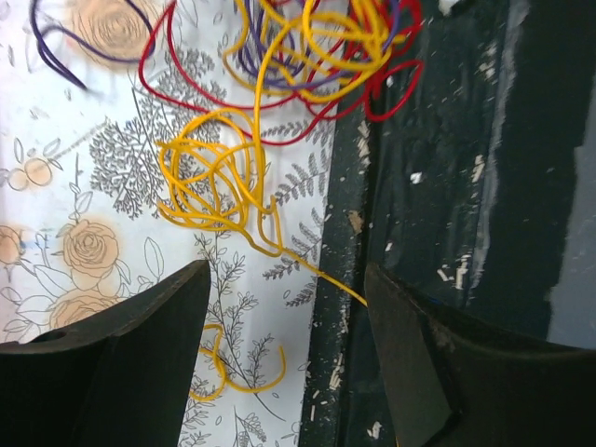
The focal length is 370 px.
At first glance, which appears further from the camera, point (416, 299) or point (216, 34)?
point (216, 34)

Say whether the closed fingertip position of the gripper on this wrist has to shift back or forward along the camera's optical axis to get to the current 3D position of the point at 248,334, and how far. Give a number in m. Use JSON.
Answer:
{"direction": "forward", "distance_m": 0.044}

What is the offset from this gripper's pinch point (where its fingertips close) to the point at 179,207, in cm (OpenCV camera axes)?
(-5.4, -2.8, 3.1)

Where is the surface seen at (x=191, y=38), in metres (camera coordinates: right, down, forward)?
(-0.047, -0.089, 0.171)

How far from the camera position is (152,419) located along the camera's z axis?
89 mm

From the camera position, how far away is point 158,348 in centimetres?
9.2

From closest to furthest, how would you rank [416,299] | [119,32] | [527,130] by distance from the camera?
[416,299] → [119,32] → [527,130]

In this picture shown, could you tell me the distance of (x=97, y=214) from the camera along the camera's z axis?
0.176m

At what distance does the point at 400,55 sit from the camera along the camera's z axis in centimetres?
18.9

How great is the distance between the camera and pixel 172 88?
17.3 centimetres

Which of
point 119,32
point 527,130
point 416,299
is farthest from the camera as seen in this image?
point 527,130

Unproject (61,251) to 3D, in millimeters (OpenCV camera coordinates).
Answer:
(-112, 12, 177)

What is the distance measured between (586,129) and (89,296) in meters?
0.282

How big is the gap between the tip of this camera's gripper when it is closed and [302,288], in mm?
48

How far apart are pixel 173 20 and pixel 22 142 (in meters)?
0.091

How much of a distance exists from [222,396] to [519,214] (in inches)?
7.60

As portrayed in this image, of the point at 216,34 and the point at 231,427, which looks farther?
the point at 231,427

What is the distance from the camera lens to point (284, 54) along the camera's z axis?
174mm

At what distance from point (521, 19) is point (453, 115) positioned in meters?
0.060

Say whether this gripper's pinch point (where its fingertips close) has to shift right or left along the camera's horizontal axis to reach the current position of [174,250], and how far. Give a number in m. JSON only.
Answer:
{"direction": "left", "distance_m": 0.057}

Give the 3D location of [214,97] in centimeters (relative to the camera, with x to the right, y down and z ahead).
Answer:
(-3.7, -6.3, 17.6)

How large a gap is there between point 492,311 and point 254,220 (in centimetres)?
14.7

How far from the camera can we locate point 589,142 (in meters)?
0.203

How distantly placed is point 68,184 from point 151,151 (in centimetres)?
4.2

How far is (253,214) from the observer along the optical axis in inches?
7.32

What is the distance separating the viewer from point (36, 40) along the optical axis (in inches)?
6.44

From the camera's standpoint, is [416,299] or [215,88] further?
[215,88]
